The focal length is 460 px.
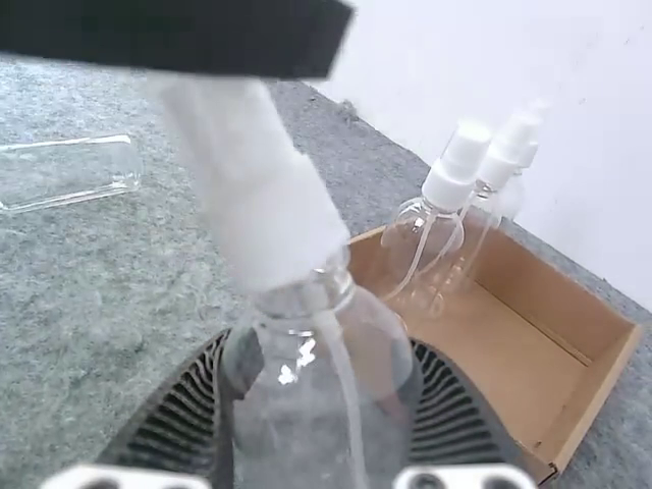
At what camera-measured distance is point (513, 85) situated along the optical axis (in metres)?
0.47

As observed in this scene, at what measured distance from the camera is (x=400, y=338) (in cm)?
10.5

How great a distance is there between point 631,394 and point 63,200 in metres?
0.45

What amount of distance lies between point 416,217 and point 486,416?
0.557 feet

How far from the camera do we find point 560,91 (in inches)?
17.43

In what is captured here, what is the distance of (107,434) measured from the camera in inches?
8.37

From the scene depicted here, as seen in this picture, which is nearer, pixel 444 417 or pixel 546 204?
pixel 444 417

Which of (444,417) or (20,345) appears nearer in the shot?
(444,417)

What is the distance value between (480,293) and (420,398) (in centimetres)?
30.7

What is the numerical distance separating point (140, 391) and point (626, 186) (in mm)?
438

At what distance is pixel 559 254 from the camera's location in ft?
1.60

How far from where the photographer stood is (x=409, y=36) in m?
0.54

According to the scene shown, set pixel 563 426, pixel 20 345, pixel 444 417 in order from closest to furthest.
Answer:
pixel 444 417, pixel 20 345, pixel 563 426

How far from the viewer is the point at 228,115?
0.07m

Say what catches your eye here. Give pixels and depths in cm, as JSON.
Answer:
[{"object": "thin dip tube", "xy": [352, 416], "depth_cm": 9.5}]

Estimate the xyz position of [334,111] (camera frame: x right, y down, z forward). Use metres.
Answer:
(-0.002, -0.182, 0.624)

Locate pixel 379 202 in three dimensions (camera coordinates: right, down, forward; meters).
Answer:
(0.045, -0.045, 0.474)

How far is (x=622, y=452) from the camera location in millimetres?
314
